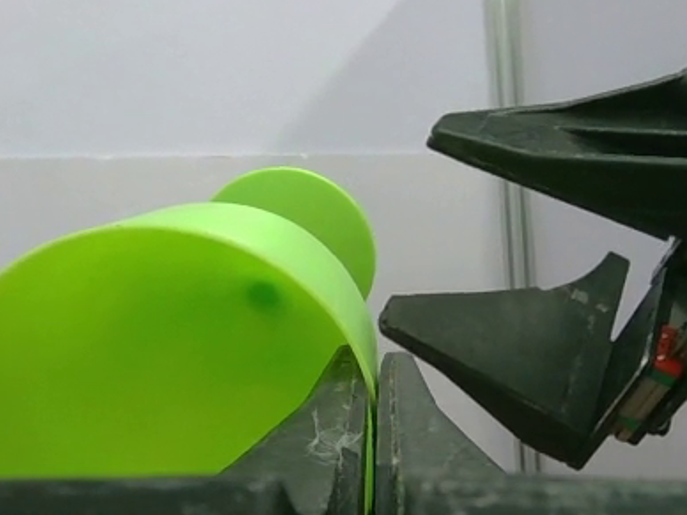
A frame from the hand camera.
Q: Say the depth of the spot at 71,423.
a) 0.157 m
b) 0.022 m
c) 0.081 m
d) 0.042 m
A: a
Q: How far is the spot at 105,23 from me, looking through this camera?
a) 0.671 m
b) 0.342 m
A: a
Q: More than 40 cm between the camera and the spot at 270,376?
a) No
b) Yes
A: a
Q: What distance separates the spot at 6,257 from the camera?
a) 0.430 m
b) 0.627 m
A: b
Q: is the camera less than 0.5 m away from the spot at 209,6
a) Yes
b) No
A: b
